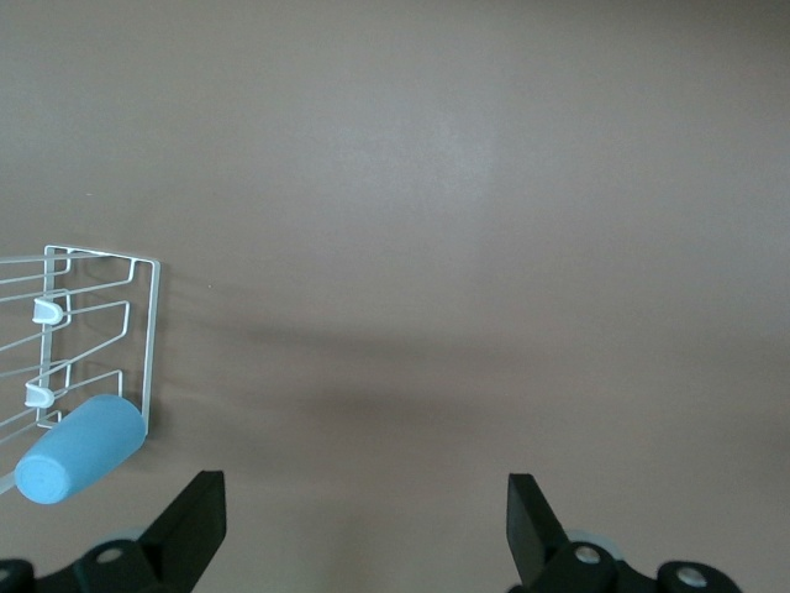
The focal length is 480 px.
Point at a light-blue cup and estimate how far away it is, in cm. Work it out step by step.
Position in the image: (96, 437)
Opposite edges: (59, 423), (99, 478)
Size in pixels = sqrt((99 - 59)**2 + (478 - 423)**2) = 68 px
Actual size ~ 6.4 cm
Distance from the camera = focal length * actual size / size in pixels = 480 * 6.4 / 68 = 45.2 cm
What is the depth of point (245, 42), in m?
0.487
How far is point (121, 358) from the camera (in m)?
0.546
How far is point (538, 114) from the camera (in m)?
0.493
